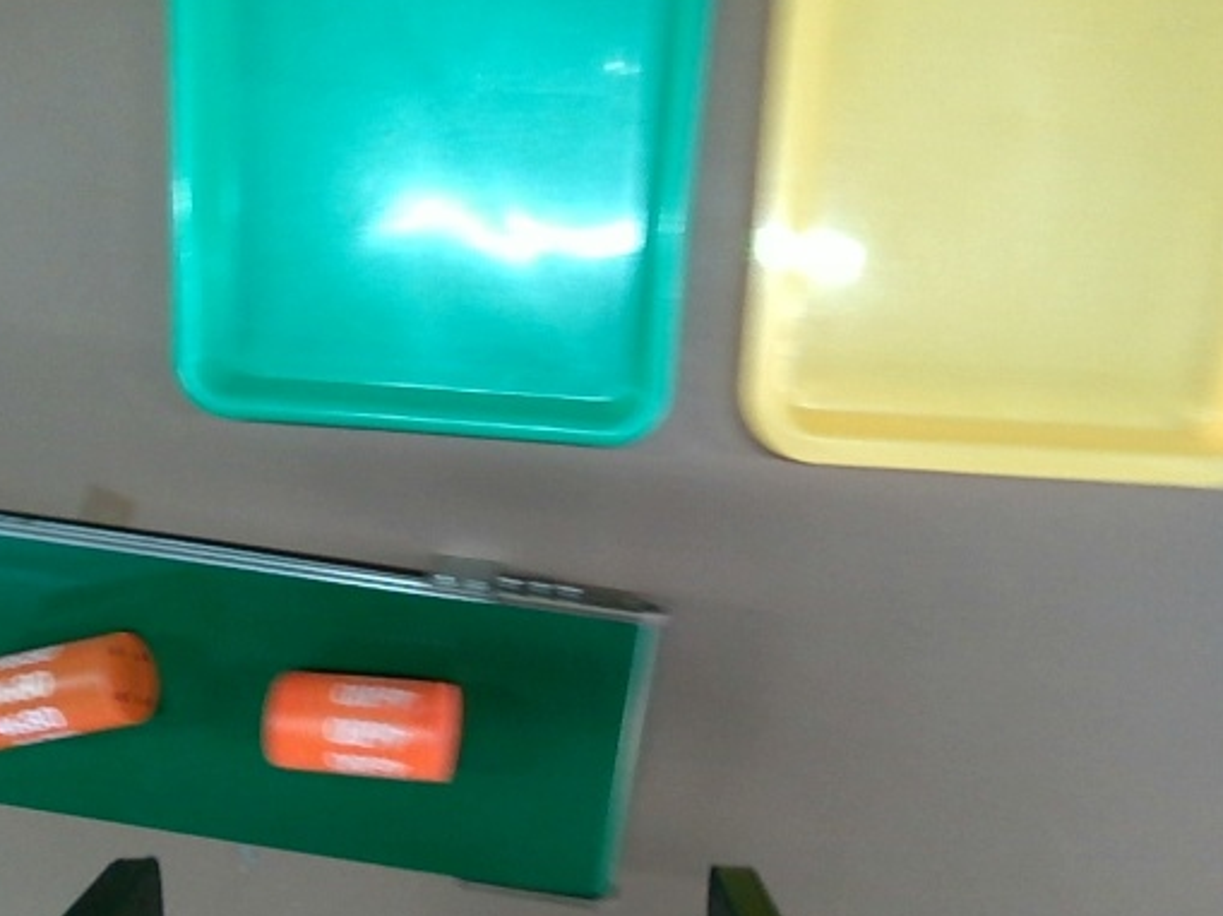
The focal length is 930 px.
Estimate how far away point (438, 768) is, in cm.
41.3
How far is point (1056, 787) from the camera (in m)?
0.513
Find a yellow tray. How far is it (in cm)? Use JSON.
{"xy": [1010, 246], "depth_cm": 45.5}
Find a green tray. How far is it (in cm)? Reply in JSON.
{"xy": [433, 162], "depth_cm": 46.7}
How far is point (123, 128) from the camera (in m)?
0.475
